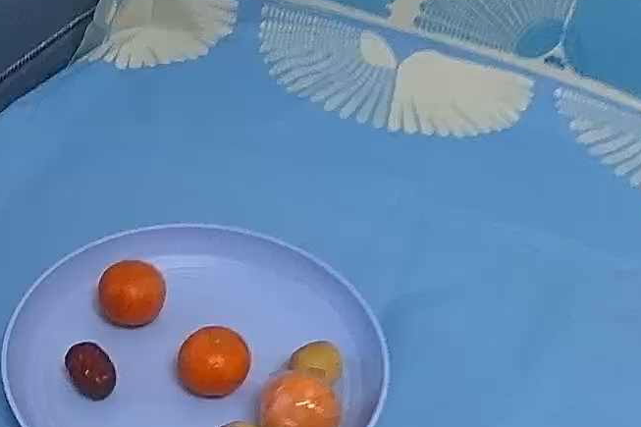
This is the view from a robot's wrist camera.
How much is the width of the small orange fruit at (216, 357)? 37 mm
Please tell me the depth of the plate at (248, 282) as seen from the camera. 441 mm
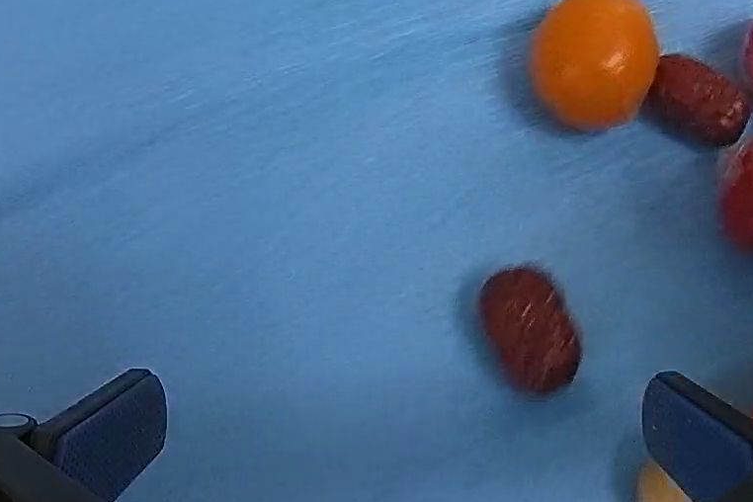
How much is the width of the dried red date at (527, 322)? 20 mm
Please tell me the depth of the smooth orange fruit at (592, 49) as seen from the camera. 188 mm
